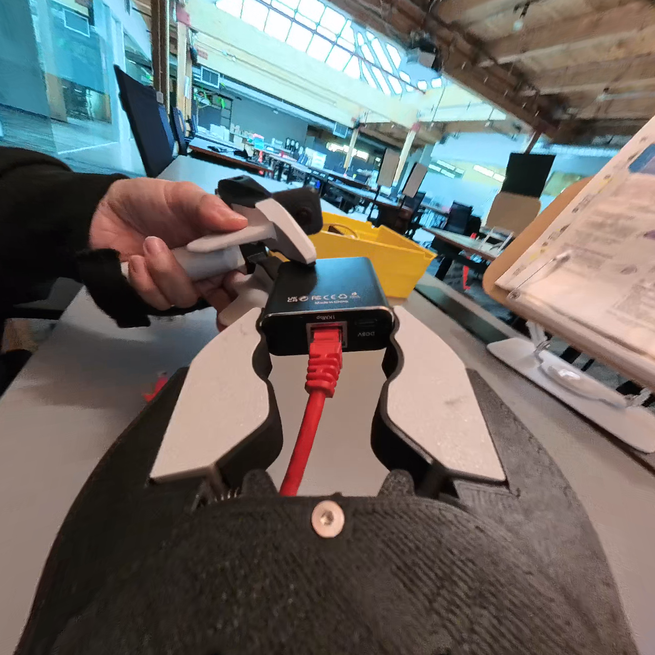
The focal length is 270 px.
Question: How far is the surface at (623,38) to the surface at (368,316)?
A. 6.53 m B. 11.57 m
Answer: A

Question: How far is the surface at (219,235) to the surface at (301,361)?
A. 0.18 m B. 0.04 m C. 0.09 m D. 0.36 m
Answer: A

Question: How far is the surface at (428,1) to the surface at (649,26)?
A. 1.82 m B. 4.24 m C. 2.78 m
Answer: C

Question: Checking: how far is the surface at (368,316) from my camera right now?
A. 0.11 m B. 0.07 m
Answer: A

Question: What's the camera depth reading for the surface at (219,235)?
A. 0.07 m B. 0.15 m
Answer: B

